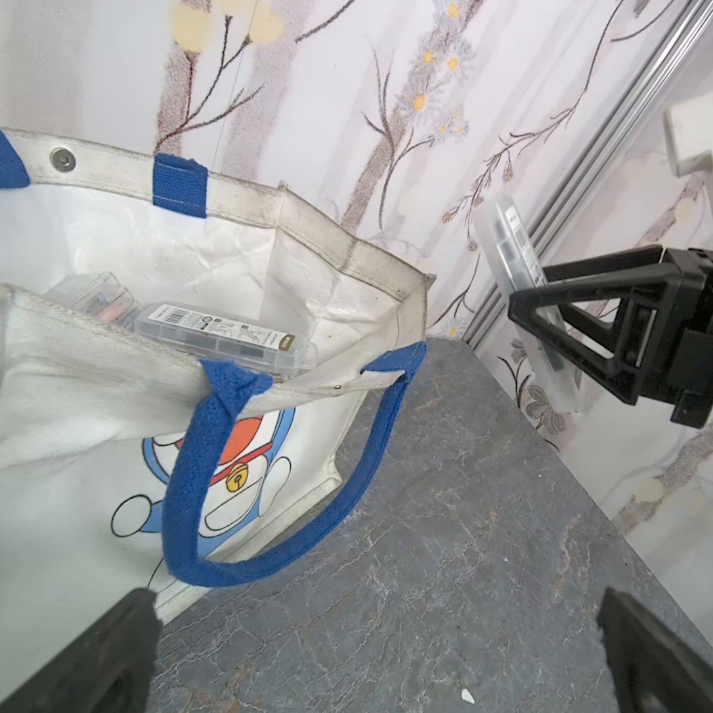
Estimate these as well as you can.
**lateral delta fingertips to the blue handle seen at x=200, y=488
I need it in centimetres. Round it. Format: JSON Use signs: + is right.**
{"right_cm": -7}

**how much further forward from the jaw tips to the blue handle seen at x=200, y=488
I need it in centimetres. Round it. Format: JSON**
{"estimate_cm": 8}

